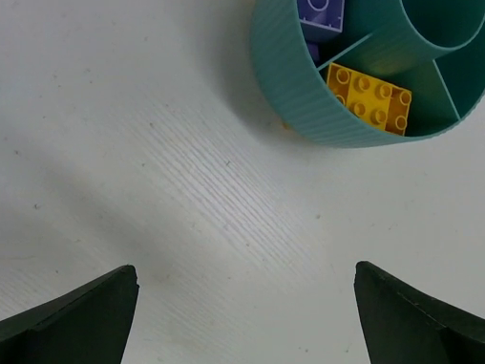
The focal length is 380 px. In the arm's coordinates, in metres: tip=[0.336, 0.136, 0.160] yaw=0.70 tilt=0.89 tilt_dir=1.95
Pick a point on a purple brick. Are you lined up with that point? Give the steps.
Purple brick: at (322, 8)
Going straight down, the gripper lands at: (185, 243)
Error right in the picture ≈ 0.062 m
Error up in the picture ≈ 0.134 m
Picture right, in the arm's axes = (cos(yaw), sin(yaw)) = (cos(0.70), sin(0.70)) = (0.765, 0.644)
Picture up, in the arm's axes = (-sin(yaw), cos(yaw)) = (-0.644, 0.765)
Move = error right * picture right + error up * picture up = 0.062 * (0.765, 0.644) + 0.134 * (-0.644, 0.765) = (-0.039, 0.142) m
New position = tip + move = (0.336, 0.136) + (-0.039, 0.142) = (0.297, 0.278) m
Distance to move = sqrt((-0.039)^2 + 0.142^2) = 0.147 m
Lined up (within 0.02 m)? 0.147 >= 0.02, so no
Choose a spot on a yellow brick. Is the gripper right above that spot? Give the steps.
Yellow brick: at (368, 99)
Going straight down, the gripper lands at: (185, 243)
Error right in the picture ≈ 0.102 m
Error up in the picture ≈ 0.092 m
Picture right, in the arm's axes = (cos(yaw), sin(yaw)) = (cos(0.70), sin(0.70)) = (0.765, 0.644)
Picture up, in the arm's axes = (-sin(yaw), cos(yaw)) = (-0.644, 0.765)
Move = error right * picture right + error up * picture up = 0.102 * (0.765, 0.644) + 0.092 * (-0.644, 0.765) = (0.019, 0.136) m
New position = tip + move = (0.336, 0.136) + (0.019, 0.136) = (0.355, 0.272) m
Distance to move = sqrt(0.019^2 + 0.136^2) = 0.137 m
Lined up (within 0.02 m)? 0.137 >= 0.02, so no
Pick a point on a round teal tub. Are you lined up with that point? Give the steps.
Round teal tub: at (333, 97)
Going straight down, the gripper lands at: (185, 243)
Error right in the picture ≈ 0.061 m
Error up in the picture ≈ 0.083 m
Picture right, in the arm's axes = (cos(yaw), sin(yaw)) = (cos(0.70), sin(0.70)) = (0.765, 0.644)
Picture up, in the arm's axes = (-sin(yaw), cos(yaw)) = (-0.644, 0.765)
Move = error right * picture right + error up * picture up = 0.061 * (0.765, 0.644) + 0.083 * (-0.644, 0.765) = (-0.007, 0.103) m
New position = tip + move = (0.336, 0.136) + (-0.007, 0.103) = (0.329, 0.239) m
Distance to move = sqrt((-0.007)^2 + 0.103^2) = 0.103 m
Lined up (within 0.02 m)? 0.103 >= 0.02, so no
